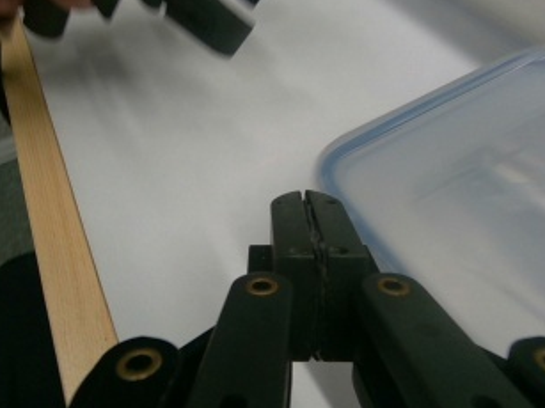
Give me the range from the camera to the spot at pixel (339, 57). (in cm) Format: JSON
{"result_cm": 26.2}
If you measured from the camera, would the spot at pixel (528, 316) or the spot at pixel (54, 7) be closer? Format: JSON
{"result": "spot at pixel (528, 316)"}
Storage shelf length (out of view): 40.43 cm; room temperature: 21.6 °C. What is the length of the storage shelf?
The storage shelf is 40.43 cm long.
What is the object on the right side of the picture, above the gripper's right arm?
A clear plastic container
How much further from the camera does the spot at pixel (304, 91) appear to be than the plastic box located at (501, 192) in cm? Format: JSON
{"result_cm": 4.5}
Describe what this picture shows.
A black robotic gripper with its jaws closed is over a white table with a wooden edge, next to a clear plastic container with a blue rim, while a blurry dark object is near the top left.
